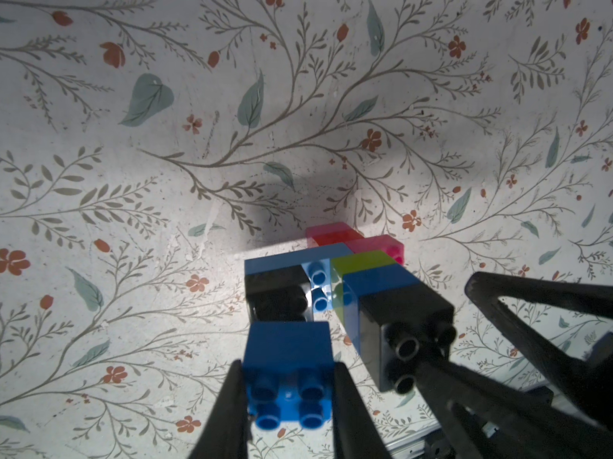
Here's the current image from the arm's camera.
the blue brick at 287,345 z-depth (mm) = 93
straight-line distance the blue brick at 287,345 to point 530,129 (mm) = 283
point 130,66 z distance from camera (mm) = 143
closer to camera (point 177,240 vs point 530,129) = point 177,240
